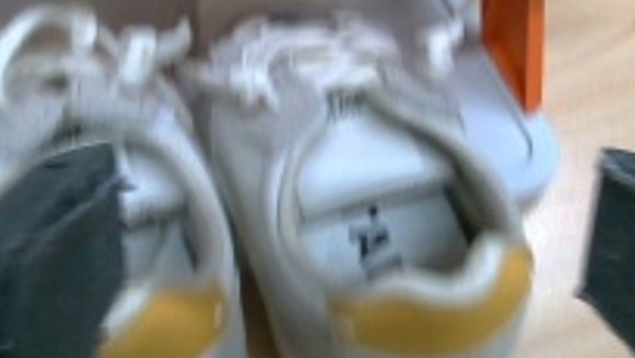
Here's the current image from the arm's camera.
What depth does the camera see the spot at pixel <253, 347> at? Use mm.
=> Around 199 millimetres.
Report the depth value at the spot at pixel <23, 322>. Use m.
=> Around 0.067 metres.
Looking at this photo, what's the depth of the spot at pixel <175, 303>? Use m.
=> Around 0.102 metres.
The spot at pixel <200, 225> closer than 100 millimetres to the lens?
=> Nope.
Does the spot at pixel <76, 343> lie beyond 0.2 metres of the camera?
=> Nope.
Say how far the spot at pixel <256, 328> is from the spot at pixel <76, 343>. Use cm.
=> Around 12.5 centimetres.
